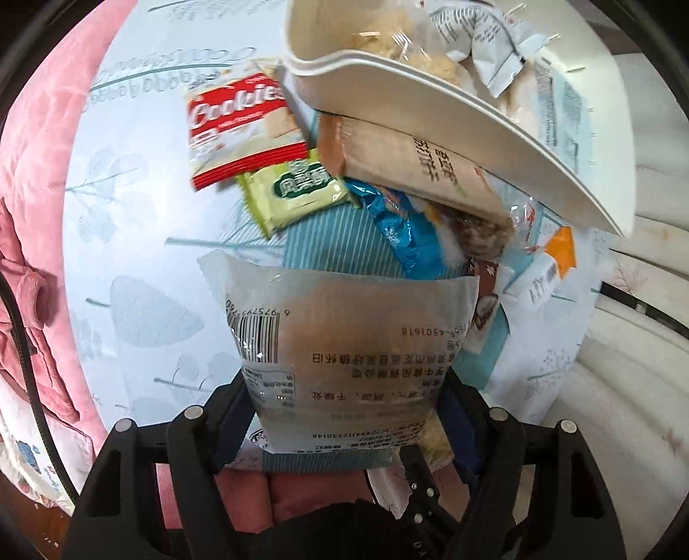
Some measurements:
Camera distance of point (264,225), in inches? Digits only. 5.9
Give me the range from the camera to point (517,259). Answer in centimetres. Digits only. 21.2
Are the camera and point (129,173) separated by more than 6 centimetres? yes
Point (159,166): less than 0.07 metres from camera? no
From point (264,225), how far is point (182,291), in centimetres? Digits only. 7.8
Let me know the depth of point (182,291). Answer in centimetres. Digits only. 16.3
